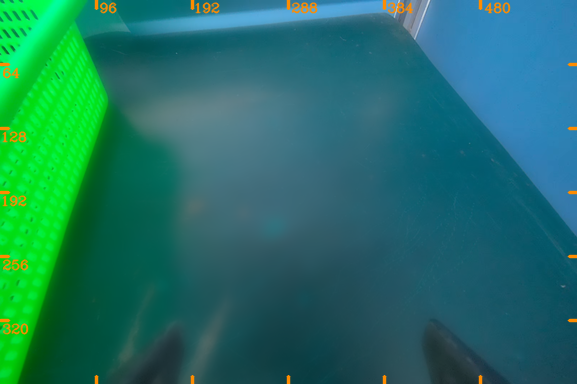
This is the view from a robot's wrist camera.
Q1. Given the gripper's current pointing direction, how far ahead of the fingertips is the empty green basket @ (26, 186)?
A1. About 0.083 m.

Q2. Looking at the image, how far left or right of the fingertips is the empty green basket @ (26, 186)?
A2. Left 0.173 m.

